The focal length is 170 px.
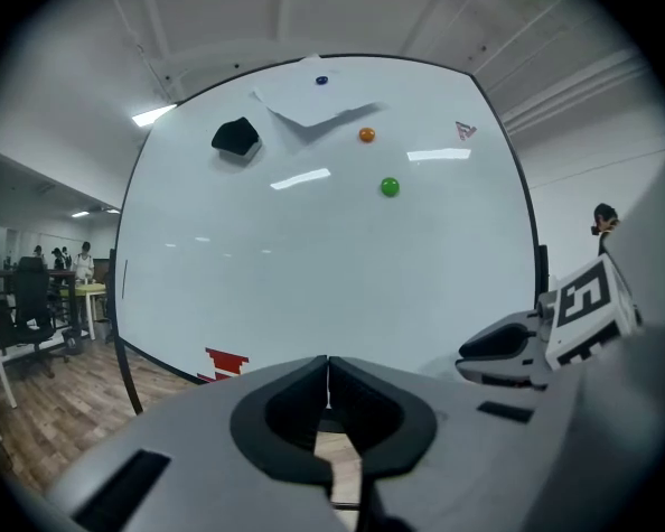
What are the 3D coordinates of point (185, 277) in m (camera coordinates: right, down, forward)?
(-0.317, 0.021, 0.294)

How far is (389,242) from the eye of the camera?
10.29 inches

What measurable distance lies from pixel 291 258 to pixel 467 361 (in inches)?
11.44

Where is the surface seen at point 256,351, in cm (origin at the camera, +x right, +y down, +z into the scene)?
(-13.6, 15.3, 26.9)

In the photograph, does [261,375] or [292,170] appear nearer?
[261,375]

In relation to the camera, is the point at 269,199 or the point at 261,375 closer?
the point at 261,375

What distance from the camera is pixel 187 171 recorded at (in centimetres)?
31.6

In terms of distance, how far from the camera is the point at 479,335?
0.178m

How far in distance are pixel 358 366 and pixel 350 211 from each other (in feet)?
0.774

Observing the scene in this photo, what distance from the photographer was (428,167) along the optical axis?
265 millimetres

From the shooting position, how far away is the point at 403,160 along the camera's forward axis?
27.0 centimetres

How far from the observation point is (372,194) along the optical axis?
270 millimetres

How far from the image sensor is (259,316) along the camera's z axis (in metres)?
0.273

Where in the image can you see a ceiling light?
[155, 115]

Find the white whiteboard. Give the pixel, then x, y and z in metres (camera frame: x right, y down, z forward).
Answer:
(329, 243), at (-0.004, -0.036, 0.270)

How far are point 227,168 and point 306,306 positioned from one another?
0.332m

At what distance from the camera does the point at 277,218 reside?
281 mm

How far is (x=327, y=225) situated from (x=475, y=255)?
26.2 cm
